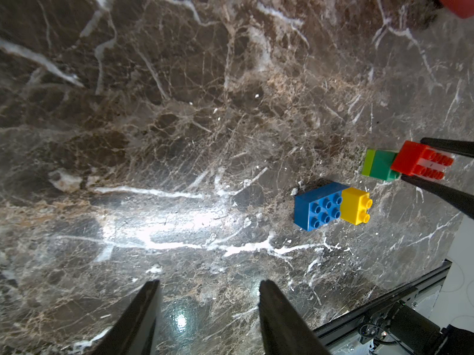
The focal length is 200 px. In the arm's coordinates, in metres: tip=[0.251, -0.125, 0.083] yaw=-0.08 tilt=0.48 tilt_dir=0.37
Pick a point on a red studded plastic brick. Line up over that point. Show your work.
Red studded plastic brick: pixel (413, 159)
Where the gripper would land: (170, 221)
Gap right in the picture: about 0.247 m
Gap up in the picture: about 0.034 m
Picture right, in the arm's axes = (cos(yaw), sin(yaw)) = (cos(-0.08), sin(-0.08)) = (0.997, -0.080)
Picture up, in the arm's axes = (-sin(yaw), cos(yaw)) = (0.080, 0.997)
Move = gap right * picture right + gap up * picture up = 0.247 * (0.997, -0.080) + 0.034 * (0.080, 0.997) = (0.249, 0.014) m
Goal = tip + move = (0.251, -0.125) + (0.249, 0.014) = (0.500, -0.111) m
Distance to move = sqrt(0.249^2 + 0.014^2) = 0.249 m
Lined up before the move (within 0.02 m)? 0.249 >= 0.02, so no
